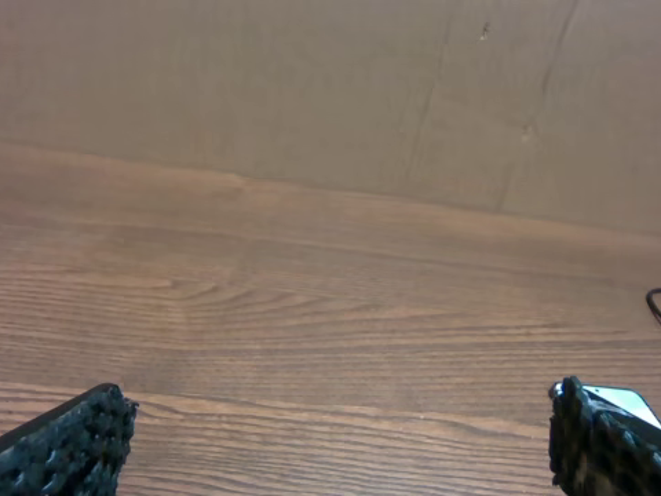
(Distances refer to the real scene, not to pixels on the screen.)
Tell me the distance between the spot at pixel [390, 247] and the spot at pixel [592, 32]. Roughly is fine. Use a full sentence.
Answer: Measured point to point, the spot at pixel [390, 247] and the spot at pixel [592, 32] are 37 cm apart.
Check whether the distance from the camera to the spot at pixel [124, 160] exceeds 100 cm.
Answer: no
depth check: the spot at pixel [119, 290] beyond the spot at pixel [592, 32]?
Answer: no
